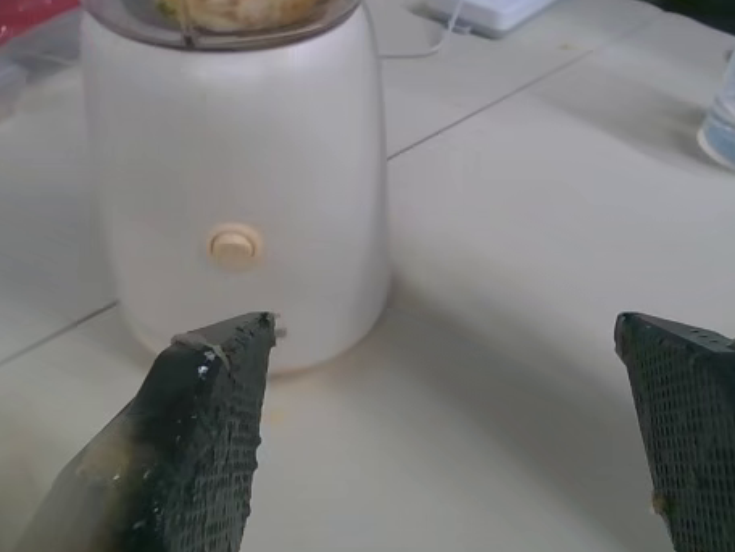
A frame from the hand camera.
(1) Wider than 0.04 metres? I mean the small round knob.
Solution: No.
